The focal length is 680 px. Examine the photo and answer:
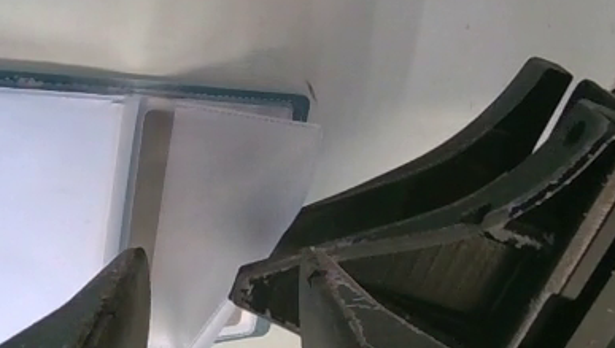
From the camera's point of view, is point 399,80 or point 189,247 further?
point 399,80

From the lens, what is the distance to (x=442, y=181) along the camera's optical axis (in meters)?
0.241

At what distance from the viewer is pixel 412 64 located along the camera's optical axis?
31.4 centimetres

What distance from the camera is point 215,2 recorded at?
0.239 meters

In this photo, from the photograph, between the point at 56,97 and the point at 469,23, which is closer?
the point at 56,97

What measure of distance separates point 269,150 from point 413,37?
0.091m

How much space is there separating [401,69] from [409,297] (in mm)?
131

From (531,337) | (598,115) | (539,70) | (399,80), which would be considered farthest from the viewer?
(399,80)

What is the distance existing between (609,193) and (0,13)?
174 mm

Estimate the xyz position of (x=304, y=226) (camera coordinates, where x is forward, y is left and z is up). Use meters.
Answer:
(0.250, 0.002, -0.019)

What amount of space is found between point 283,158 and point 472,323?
0.102m

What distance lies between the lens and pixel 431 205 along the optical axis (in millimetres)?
242

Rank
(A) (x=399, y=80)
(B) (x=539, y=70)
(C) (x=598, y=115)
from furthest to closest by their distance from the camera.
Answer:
(A) (x=399, y=80) > (B) (x=539, y=70) > (C) (x=598, y=115)

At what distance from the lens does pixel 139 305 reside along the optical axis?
0.124 m

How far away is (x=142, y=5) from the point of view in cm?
22.0

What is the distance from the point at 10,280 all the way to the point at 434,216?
0.130 m

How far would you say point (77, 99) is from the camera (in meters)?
0.205

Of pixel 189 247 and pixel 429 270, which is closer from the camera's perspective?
pixel 429 270

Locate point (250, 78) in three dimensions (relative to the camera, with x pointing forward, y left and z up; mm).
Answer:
(257, 22, 36)

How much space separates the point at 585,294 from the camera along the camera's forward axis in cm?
19.8

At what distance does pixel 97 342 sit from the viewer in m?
0.090

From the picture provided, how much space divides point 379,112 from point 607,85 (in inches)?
7.60

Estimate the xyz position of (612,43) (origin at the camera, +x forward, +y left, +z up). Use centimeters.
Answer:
(42.1, -17.6, 7.6)
